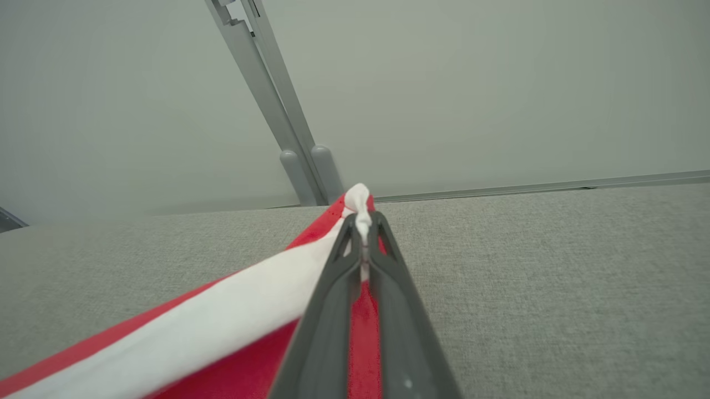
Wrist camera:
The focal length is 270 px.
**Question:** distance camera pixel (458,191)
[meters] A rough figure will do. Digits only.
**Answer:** 0.57

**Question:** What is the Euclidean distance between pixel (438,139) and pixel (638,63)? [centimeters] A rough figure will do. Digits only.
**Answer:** 30

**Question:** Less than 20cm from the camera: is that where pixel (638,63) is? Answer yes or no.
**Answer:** no

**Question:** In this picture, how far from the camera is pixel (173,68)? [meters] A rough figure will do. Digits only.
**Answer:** 0.44

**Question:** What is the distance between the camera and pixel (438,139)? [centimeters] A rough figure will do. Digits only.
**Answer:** 49

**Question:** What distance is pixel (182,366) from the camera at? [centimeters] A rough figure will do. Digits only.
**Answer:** 11

